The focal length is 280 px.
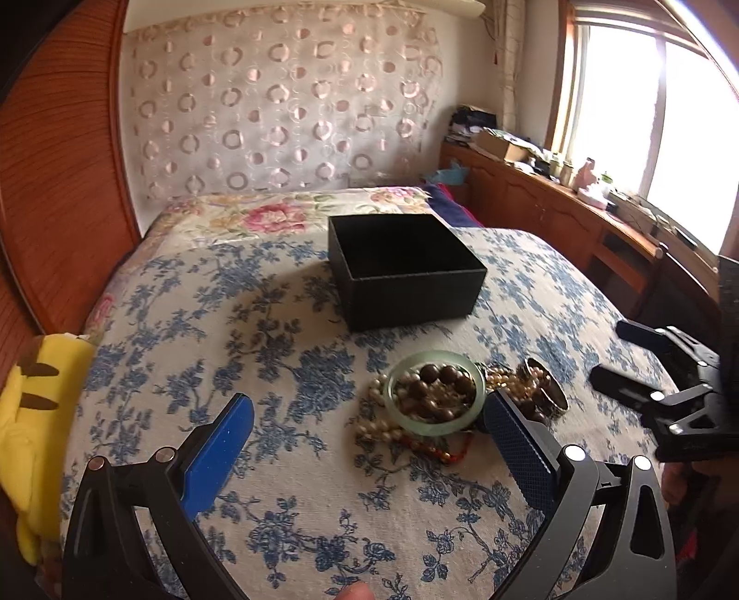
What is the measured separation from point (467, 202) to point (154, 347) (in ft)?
6.701

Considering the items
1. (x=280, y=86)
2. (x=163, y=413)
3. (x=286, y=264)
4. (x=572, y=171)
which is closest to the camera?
(x=163, y=413)

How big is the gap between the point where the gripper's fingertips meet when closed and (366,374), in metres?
0.089

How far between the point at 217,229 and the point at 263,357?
1007 mm

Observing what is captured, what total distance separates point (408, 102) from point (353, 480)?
2270 mm

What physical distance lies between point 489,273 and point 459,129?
2.077 meters

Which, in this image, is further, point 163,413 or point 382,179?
point 382,179

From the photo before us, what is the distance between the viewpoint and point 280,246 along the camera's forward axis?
35.3 centimetres

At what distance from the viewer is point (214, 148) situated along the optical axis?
1.512 m

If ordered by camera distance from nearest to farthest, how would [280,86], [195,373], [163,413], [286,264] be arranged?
[163,413] < [195,373] < [286,264] < [280,86]

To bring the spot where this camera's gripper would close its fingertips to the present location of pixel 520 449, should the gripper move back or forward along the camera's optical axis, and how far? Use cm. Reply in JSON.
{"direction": "back", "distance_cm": 5.4}

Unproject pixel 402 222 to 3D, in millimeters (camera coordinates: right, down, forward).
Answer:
(39, -109, 323)

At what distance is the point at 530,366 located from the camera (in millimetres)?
214

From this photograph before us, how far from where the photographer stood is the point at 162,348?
0.213m

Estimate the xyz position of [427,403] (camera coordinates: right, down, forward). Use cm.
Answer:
(3.8, 5.8, 17.5)

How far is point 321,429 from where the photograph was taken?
0.590 feet

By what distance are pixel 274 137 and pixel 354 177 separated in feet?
2.258

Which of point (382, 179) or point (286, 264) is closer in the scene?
point (286, 264)

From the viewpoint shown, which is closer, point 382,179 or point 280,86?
point 280,86

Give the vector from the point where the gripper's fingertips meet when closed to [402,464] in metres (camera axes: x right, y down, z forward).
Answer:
(0.021, 0.062, 0.035)

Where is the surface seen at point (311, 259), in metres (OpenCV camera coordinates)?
(-0.071, -0.067, 0.335)

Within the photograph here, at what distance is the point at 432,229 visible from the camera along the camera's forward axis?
1.075ft

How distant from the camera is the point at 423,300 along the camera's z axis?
244 mm

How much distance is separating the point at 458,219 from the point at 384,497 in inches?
48.91

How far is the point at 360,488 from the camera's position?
15.1 cm

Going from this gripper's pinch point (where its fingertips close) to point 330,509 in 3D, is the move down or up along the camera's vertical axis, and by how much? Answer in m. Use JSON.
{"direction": "down", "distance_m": 0.082}

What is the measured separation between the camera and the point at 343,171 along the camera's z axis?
1953mm
